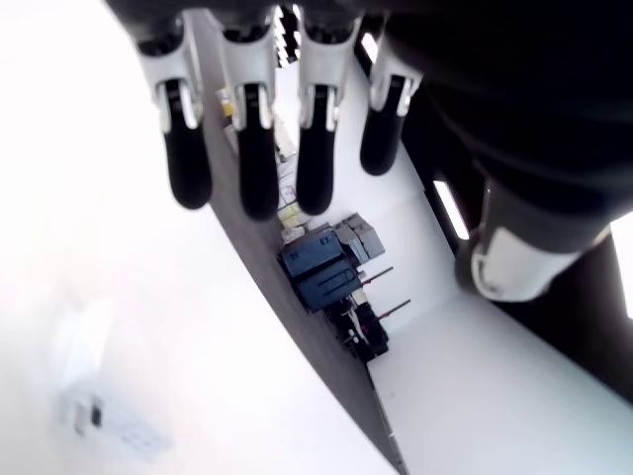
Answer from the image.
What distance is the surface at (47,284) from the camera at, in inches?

7.0 inches or so.

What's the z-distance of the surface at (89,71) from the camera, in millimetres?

Maybe 341 millimetres.

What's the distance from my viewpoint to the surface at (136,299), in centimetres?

It's 26.9 centimetres away.

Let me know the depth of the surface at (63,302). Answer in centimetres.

The depth is 18.5 centimetres.

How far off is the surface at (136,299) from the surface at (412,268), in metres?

The distance is about 6.311 metres.

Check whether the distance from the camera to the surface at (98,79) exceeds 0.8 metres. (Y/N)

N

